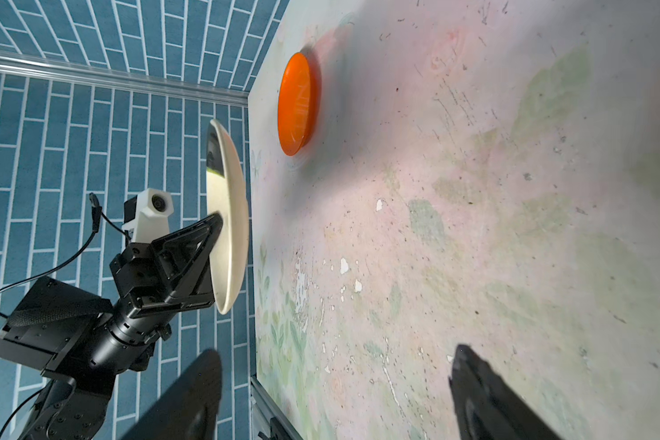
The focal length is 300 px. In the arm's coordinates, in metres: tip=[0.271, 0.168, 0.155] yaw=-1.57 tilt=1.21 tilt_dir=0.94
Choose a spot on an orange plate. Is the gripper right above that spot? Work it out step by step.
Orange plate: at (298, 90)
Spot straight below the gripper: (574, 309)
Gap right in the picture ≈ -0.351 m
Gap up in the picture ≈ 0.246 m
Picture right, in the arm's axes = (cos(yaw), sin(yaw)) = (cos(-1.57), sin(-1.57)) = (0.001, -1.000)
Picture up, in the arm's axes = (-sin(yaw), cos(yaw)) = (1.000, 0.001)
Move = gap right · picture right + gap up · picture up = -0.351 · (0.001, -1.000) + 0.246 · (1.000, 0.001) = (0.246, 0.351) m
Goal = tip + move = (0.271, 0.168) + (0.246, 0.351) = (0.517, 0.519) m
Length of the move = √(0.246² + 0.351²) = 0.429 m
Lined up (within 0.02 m)? 0.429 ≥ 0.02, so no
